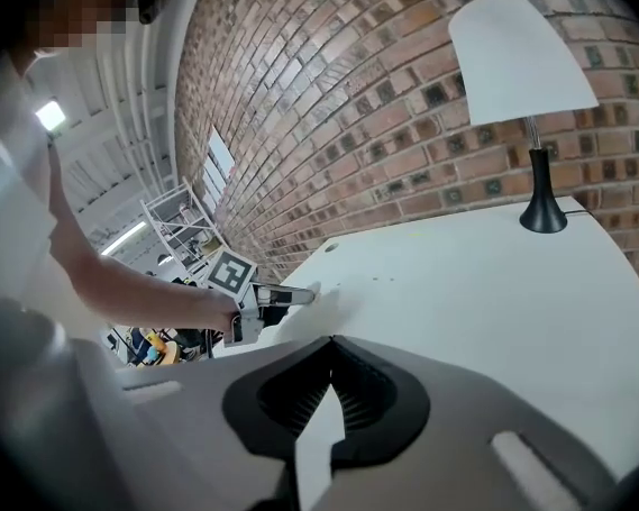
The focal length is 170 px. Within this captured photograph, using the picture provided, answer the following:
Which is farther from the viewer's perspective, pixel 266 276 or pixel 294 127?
pixel 266 276

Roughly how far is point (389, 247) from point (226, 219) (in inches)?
65.28

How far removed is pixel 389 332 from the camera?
213mm

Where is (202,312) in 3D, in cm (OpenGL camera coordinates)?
(-18.4, -8.9, -23.3)

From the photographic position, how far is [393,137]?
1.167 ft

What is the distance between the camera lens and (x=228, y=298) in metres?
0.252

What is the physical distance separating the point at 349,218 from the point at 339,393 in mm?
583

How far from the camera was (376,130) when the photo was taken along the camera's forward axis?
37.2cm

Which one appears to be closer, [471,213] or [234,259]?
[234,259]

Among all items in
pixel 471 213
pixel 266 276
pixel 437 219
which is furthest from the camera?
pixel 266 276

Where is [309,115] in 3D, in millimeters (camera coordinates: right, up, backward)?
(-39, 448, -453)

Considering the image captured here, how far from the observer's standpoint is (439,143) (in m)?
0.295

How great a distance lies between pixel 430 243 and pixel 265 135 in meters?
0.731

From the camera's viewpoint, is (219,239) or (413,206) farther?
(219,239)

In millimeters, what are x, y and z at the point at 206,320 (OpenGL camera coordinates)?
(-184, -104, -239)

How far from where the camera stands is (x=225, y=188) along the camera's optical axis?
1.180m

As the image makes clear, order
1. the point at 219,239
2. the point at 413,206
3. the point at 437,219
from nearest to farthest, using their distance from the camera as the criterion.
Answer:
the point at 437,219
the point at 413,206
the point at 219,239

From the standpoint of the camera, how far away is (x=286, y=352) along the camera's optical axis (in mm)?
83

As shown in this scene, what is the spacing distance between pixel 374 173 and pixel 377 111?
170 millimetres

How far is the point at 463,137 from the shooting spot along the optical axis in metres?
0.253

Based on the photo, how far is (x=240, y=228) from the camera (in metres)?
1.457

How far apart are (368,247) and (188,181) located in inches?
97.74

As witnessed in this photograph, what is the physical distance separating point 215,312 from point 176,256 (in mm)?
2197
